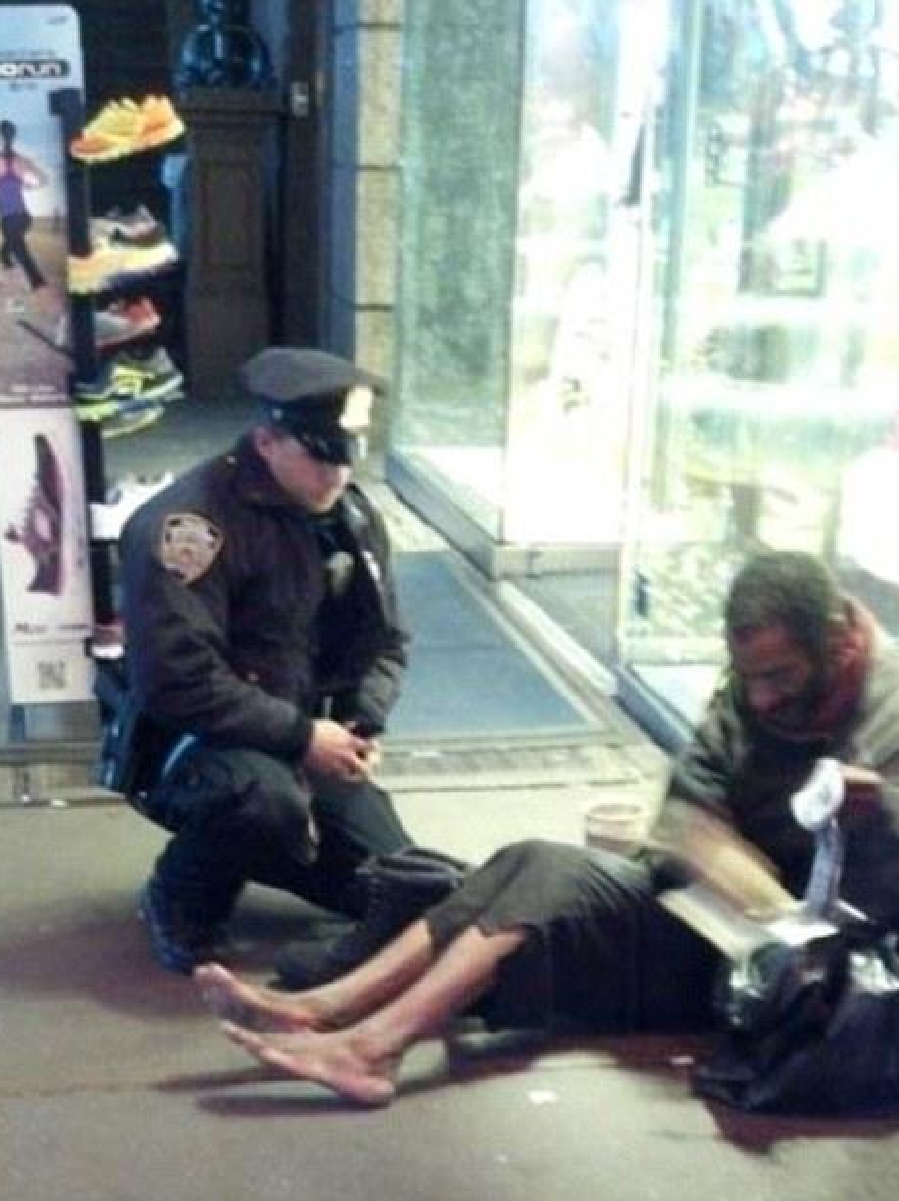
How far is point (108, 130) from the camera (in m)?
4.652
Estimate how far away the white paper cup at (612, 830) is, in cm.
423.8
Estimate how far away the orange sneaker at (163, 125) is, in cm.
466.4
